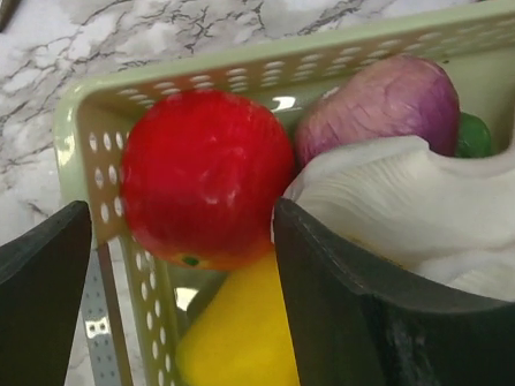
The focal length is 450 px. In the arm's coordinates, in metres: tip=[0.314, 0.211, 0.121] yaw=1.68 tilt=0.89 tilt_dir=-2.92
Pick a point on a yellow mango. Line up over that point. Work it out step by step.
Yellow mango: pixel (235, 360)
Going straight down, the gripper lands at: (191, 204)
Error right in the picture ≈ 0.014 m
Error up in the picture ≈ -0.072 m
Picture right, in the arm's axes = (cos(yaw), sin(yaw)) = (cos(1.68), sin(1.68)) = (-0.109, 0.994)
Picture up, in the arm's axes = (-sin(yaw), cos(yaw)) = (-0.994, -0.109)
Move = error right × picture right + error up × picture up = 0.014 × (-0.109, 0.994) + (-0.072) × (-0.994, -0.109) = (0.070, 0.022) m
Goal = tip + move = (0.314, 0.211) + (0.070, 0.022) = (0.384, 0.233) m
Length of the move = √(0.070² + 0.022²) = 0.073 m
Lined up before moving (within 0.02 m)? 0.073 ≥ 0.02, so no
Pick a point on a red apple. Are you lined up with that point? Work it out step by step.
Red apple: pixel (207, 160)
Going straight down, the gripper lands at: (191, 204)
Error right in the picture ≈ 0.006 m
Error up in the picture ≈ 0.016 m
Picture right, in the arm's axes = (cos(yaw), sin(yaw)) = (cos(1.68), sin(1.68)) = (-0.109, 0.994)
Picture up, in the arm's axes = (-sin(yaw), cos(yaw)) = (-0.994, -0.109)
Move = error right × picture right + error up × picture up = 0.006 × (-0.109, 0.994) + 0.016 × (-0.994, -0.109) = (-0.017, 0.004) m
Goal = tip + move = (0.314, 0.211) + (-0.017, 0.004) = (0.297, 0.215) m
Length of the move = √((-0.017)² + 0.004²) = 0.017 m
Lined up (within 0.02 m)? 0.017 < 0.02, so yes
